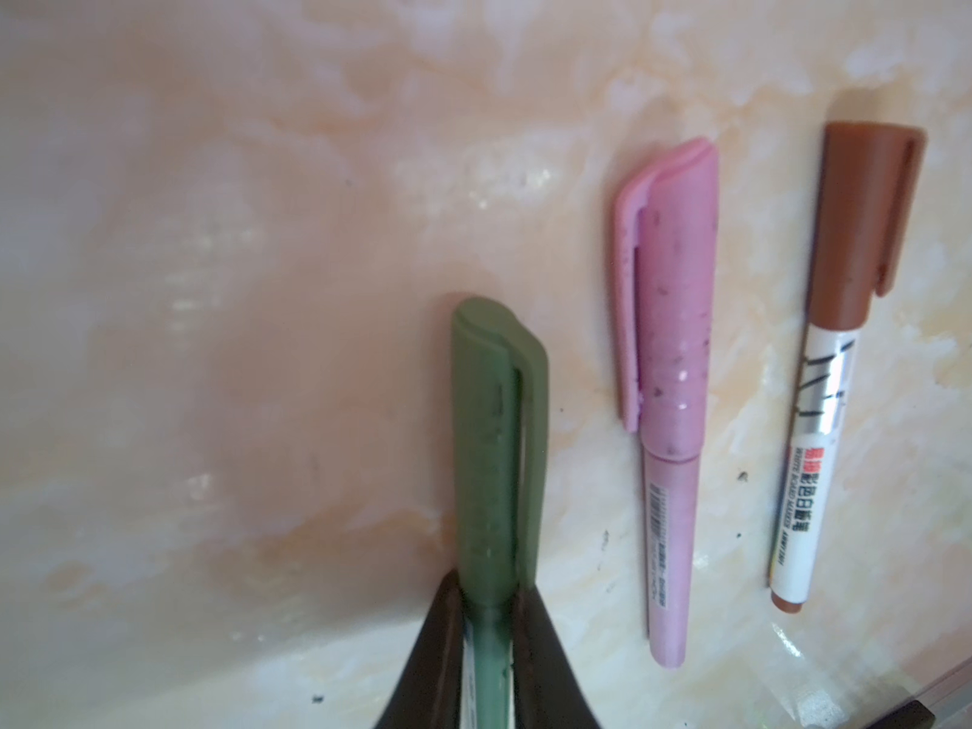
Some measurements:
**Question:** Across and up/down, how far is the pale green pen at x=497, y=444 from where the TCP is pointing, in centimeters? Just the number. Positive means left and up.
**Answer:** -0.3, 4.1

